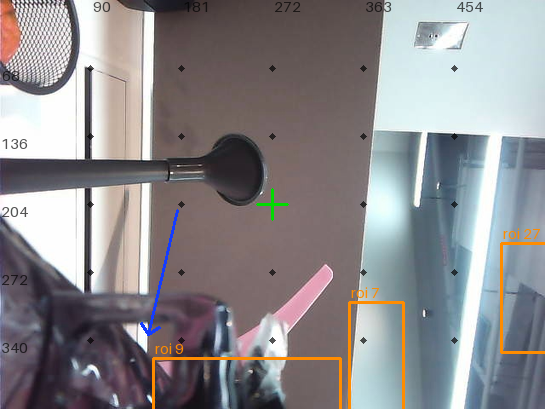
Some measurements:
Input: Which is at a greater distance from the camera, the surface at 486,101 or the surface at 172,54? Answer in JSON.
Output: {"result": "surface at 486,101"}
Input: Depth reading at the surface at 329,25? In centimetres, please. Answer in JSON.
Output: {"result_cm": 54}
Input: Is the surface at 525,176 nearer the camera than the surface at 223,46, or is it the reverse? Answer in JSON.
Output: {"result": "surface at 223,46"}
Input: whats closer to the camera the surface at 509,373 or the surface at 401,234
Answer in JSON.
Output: {"result": "surface at 509,373"}
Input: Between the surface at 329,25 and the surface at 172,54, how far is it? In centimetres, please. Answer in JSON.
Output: {"result_cm": 23}
